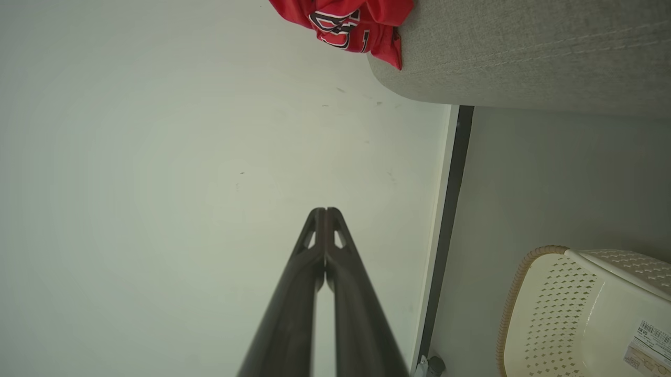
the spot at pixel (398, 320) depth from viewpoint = 896 mm
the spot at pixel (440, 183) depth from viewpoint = 689 mm
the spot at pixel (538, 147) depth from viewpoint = 473 mm
